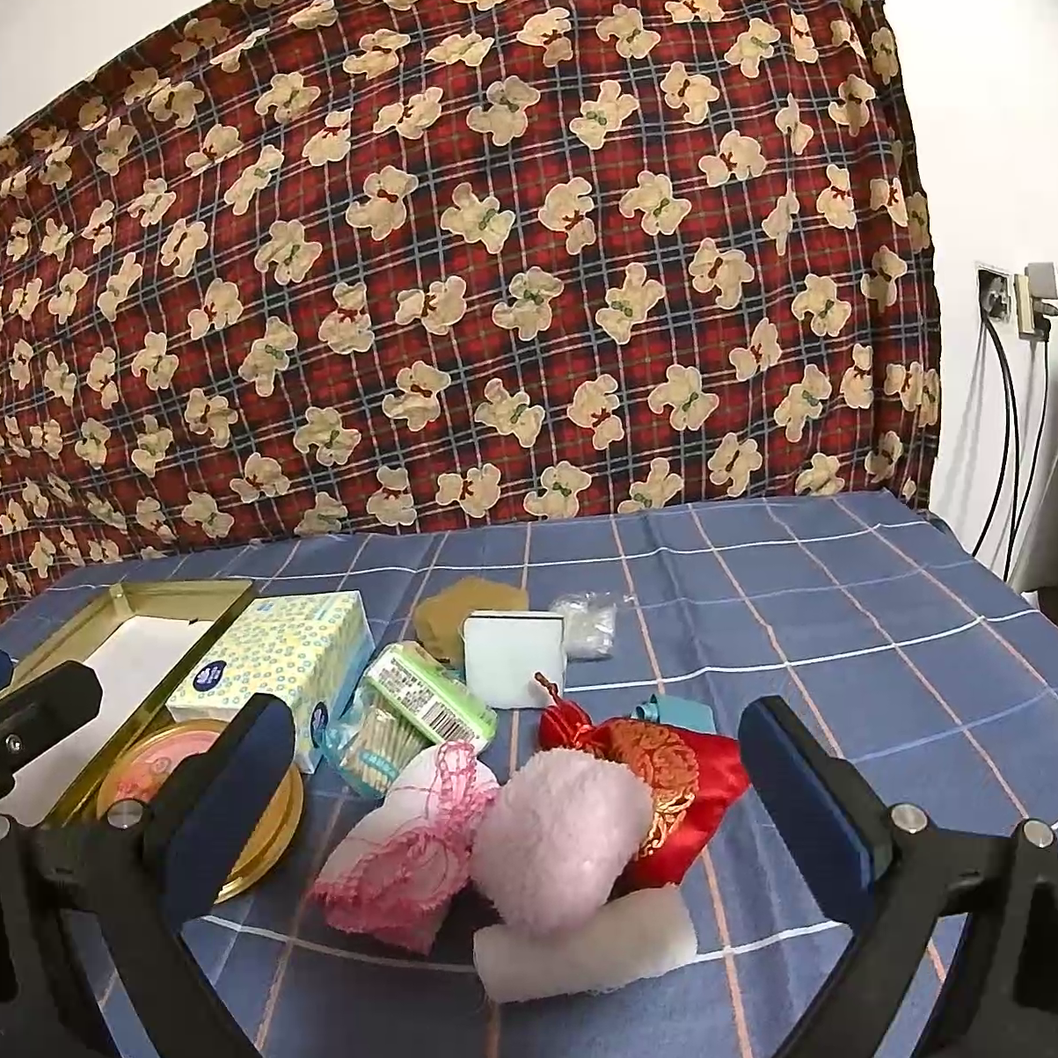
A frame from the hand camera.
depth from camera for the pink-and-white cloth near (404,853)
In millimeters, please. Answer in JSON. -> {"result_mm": 179}
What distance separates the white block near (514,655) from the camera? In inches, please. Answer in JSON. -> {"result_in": 12.1}
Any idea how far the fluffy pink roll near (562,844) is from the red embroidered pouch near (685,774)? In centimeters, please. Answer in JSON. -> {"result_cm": 6.5}
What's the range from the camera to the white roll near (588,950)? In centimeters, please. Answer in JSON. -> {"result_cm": 14.9}
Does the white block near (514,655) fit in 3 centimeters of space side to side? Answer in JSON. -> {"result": false}
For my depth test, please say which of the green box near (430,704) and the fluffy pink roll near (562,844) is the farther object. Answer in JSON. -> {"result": "green box"}
